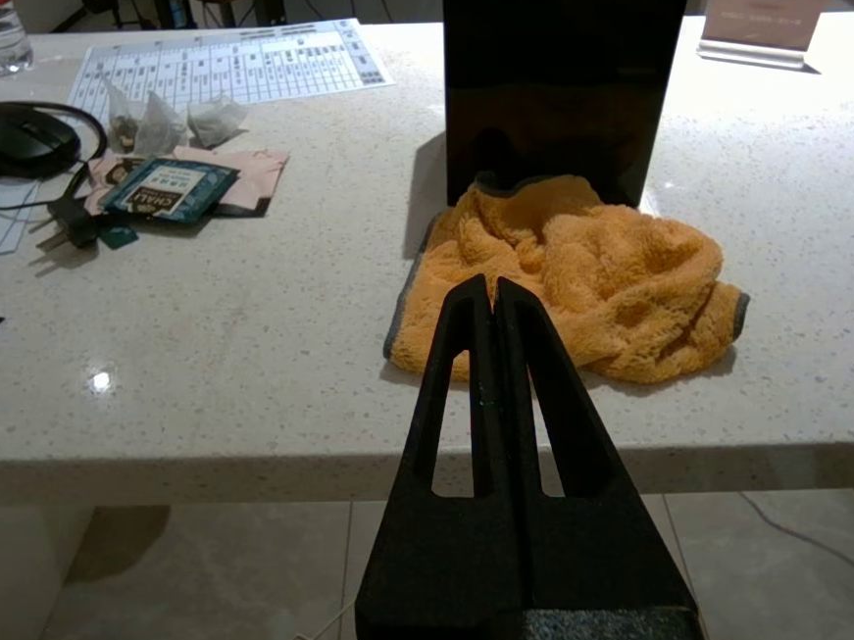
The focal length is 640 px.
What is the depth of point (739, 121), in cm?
54.3
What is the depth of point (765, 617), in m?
1.028
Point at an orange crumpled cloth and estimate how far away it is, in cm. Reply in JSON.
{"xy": [582, 270], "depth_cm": 35.2}
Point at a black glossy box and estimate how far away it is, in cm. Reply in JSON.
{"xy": [563, 81], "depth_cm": 38.0}
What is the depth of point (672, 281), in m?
0.326
